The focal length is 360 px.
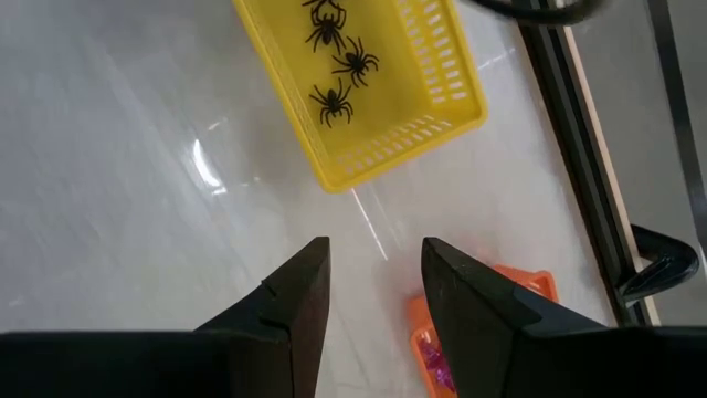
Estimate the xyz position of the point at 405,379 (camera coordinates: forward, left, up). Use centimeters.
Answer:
(31.7, -4.8, -16.1)

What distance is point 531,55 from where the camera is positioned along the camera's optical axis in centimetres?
27.7

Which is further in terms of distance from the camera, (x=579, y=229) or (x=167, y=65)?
(x=579, y=229)

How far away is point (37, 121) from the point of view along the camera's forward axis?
22.7 cm

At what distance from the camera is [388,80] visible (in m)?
0.258

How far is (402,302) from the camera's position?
0.988 ft

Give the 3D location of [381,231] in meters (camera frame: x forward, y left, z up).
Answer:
(0.286, -0.024, -0.027)

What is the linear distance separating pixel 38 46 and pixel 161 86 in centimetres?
7.3

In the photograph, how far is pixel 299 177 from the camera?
26.5 cm

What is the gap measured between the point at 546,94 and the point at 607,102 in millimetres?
1240

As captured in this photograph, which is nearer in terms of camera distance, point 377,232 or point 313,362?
point 313,362

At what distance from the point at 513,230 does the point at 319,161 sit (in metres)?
0.190

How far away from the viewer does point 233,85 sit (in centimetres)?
24.5

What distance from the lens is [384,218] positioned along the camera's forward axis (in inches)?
11.18

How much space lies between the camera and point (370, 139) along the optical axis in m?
0.262

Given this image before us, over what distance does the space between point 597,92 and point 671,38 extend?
1.149 ft
